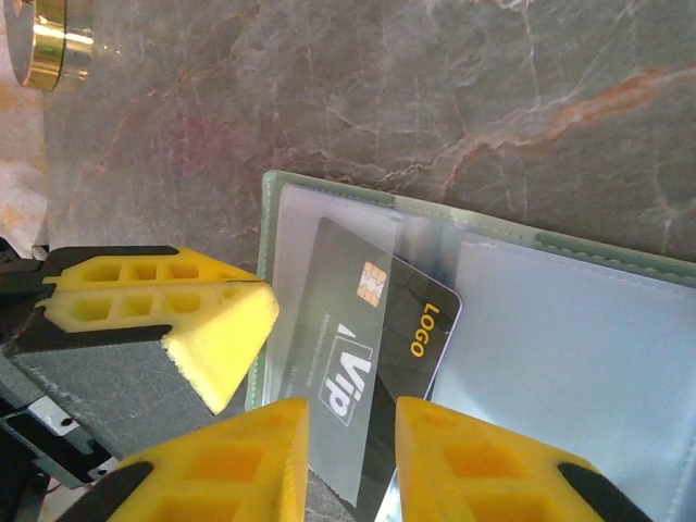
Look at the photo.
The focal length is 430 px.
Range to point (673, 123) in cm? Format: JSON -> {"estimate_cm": 8.0}
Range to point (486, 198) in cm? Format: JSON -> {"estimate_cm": 10.7}
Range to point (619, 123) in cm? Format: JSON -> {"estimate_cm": 8.6}
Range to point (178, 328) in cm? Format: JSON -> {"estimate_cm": 11.6}
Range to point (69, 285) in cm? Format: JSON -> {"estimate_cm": 12.5}
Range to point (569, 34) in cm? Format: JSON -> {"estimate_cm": 9.1}
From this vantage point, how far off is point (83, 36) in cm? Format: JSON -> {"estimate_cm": 32.6}
